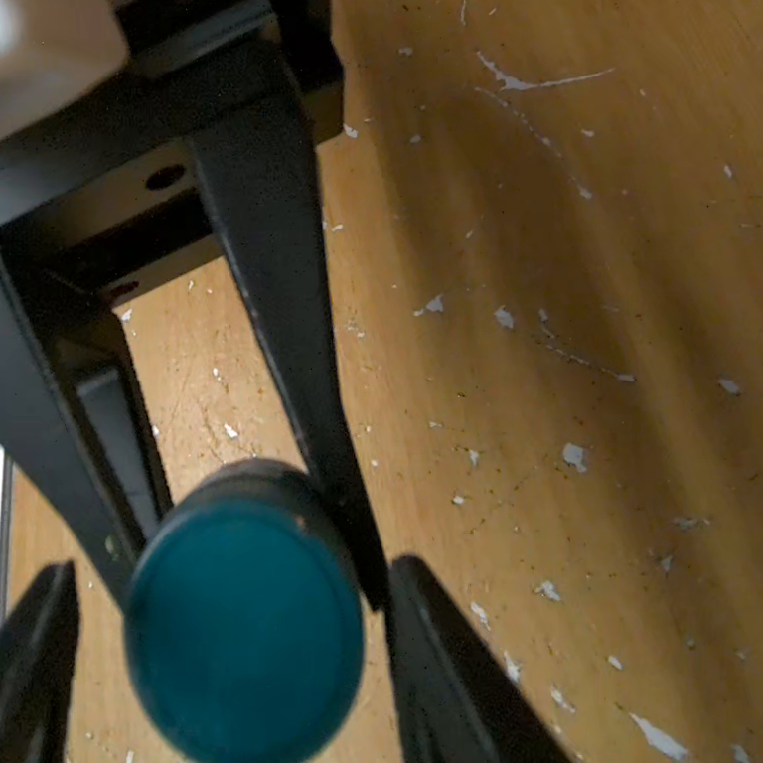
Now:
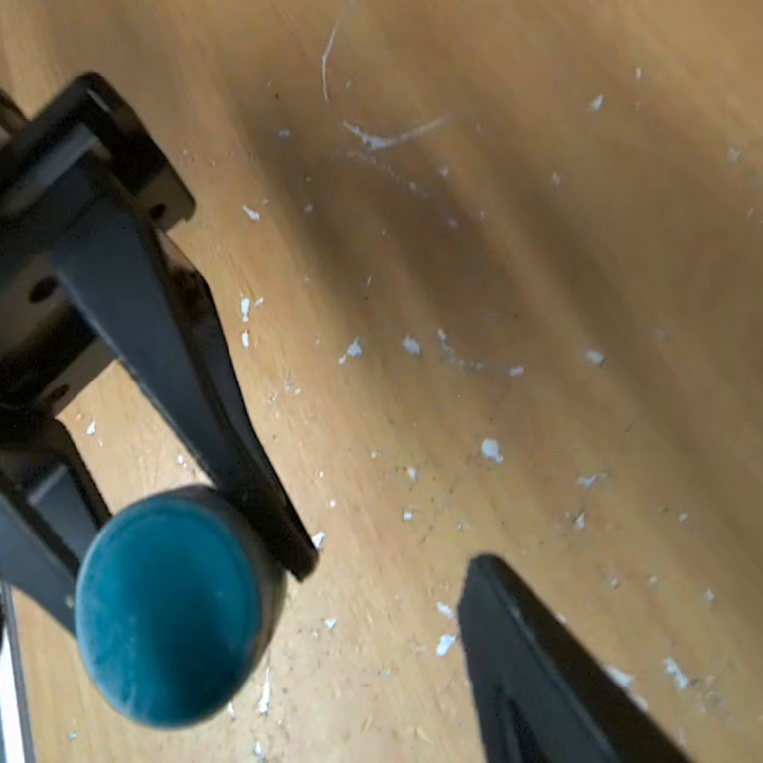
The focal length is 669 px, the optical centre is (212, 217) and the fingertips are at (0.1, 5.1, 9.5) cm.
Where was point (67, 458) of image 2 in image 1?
[120, 363]
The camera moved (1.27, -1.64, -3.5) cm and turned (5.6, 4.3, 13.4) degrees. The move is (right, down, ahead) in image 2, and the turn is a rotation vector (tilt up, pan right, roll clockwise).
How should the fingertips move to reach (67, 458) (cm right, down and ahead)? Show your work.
In image 1: (120, 363)
Lens distortion: small, but non-square pixels can throw off triangulation
Depth ≈ 17.1 cm
Right of the camera ≈ -3.7 cm
Down from the camera ≈ 5.8 cm
Offset = (right, down, depth) - fingertips = (-3.7, 5.8, 17.1) - (0.1, 5.1, 9.5) = (-3.8, 0.7, 7.6) cm
Between the fingers? no
